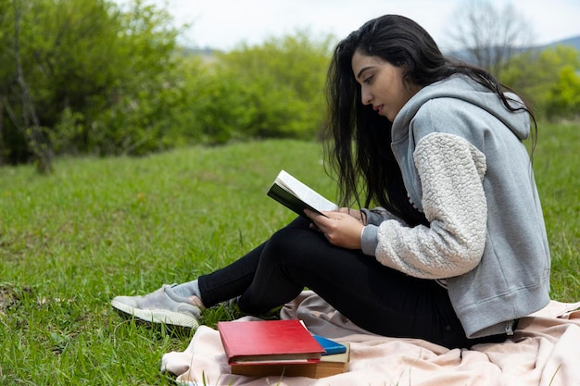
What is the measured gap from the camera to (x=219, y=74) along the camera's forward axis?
19016mm

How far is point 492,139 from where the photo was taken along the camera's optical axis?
7.79 ft

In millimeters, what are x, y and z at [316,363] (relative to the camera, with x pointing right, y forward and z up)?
(93, 2371, -597)

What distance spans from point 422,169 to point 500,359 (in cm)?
77

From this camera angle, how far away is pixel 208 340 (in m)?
2.71

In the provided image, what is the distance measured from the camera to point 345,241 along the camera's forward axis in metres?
2.61

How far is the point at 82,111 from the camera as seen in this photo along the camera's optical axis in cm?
1338

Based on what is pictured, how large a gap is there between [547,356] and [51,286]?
252 cm

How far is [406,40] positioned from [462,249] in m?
0.84

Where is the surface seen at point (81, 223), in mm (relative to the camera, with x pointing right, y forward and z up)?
(-1709, 5535, -250)

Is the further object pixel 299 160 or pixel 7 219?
pixel 299 160

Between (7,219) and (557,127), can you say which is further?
(557,127)

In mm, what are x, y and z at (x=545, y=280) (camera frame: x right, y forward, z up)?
(938, 2486, -320)

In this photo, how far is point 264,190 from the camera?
7.73m

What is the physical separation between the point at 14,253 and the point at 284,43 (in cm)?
3442

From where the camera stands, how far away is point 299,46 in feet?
126

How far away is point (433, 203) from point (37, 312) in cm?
199

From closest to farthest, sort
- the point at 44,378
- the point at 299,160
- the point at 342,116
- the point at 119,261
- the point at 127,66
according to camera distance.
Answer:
the point at 44,378
the point at 342,116
the point at 119,261
the point at 299,160
the point at 127,66

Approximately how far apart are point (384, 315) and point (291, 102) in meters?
23.6

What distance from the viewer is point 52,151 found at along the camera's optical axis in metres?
11.2

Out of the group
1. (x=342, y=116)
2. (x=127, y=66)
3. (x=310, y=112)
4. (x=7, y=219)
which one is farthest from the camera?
(x=310, y=112)

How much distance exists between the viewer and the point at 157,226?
17.9 ft

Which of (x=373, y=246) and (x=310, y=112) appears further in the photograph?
(x=310, y=112)
